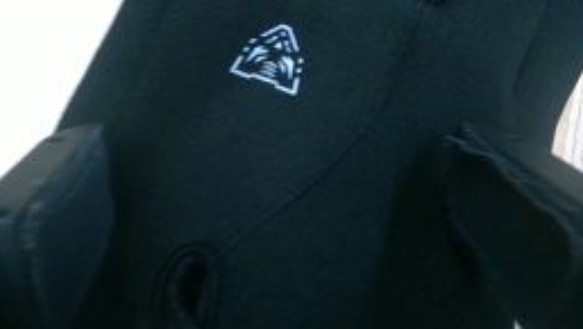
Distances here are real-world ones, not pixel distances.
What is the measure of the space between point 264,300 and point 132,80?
0.168ft

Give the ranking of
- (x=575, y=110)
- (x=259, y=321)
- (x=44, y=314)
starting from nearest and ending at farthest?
(x=44, y=314), (x=259, y=321), (x=575, y=110)

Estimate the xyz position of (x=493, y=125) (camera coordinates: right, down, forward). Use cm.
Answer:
(4.2, -0.8, 10.8)

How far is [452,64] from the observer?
0.354 feet

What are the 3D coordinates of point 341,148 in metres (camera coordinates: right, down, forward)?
(0.010, -0.003, 0.101)

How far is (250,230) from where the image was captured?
0.10 meters

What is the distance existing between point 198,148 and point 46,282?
0.131 ft

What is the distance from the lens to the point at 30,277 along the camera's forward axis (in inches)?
2.52

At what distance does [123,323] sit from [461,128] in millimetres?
73

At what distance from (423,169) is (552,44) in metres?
0.05

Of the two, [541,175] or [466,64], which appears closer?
[541,175]

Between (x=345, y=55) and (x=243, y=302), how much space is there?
0.05 metres

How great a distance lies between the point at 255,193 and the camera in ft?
0.32

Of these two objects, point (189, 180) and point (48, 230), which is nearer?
point (48, 230)

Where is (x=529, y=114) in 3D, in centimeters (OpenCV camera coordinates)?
(5.4, -1.1, 11.6)

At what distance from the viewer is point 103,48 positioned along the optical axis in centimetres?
10.2

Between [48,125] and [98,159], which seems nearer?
[98,159]

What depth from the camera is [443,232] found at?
0.10 metres

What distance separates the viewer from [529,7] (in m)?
0.12

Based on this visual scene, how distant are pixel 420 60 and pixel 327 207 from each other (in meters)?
0.04

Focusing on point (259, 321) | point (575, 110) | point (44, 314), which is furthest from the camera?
point (575, 110)

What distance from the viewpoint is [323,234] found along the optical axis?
0.10 m

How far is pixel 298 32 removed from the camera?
10.5 centimetres
